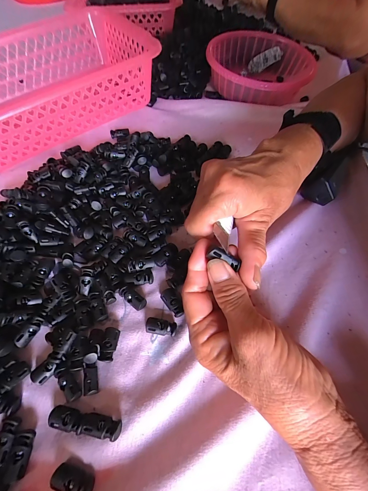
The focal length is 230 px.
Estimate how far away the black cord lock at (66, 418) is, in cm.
17.7
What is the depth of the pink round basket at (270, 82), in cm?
39.1
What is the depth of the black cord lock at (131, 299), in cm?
22.4
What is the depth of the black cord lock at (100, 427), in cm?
17.2
